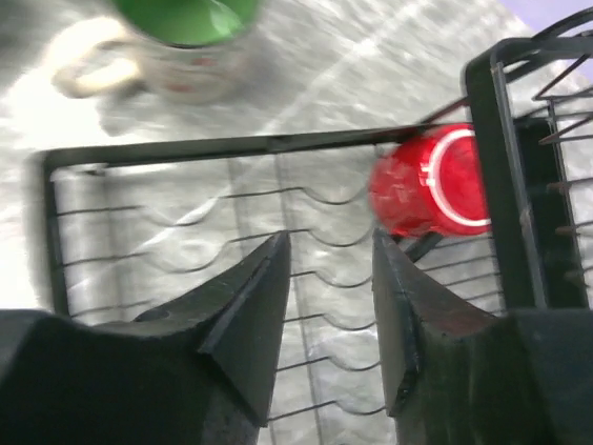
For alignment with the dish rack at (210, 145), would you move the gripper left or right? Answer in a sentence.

To line up with the dish rack, the gripper must shift left.

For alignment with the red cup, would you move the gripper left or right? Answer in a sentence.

To line up with the red cup, the gripper must shift right.

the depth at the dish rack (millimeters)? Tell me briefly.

The dish rack sits 288 millimetres from the camera.

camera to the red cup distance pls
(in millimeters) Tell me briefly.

The red cup sits 283 millimetres from the camera.

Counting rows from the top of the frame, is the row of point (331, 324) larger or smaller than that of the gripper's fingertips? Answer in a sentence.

The row number is larger for point (331, 324).

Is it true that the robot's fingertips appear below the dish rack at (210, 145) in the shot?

Yes.

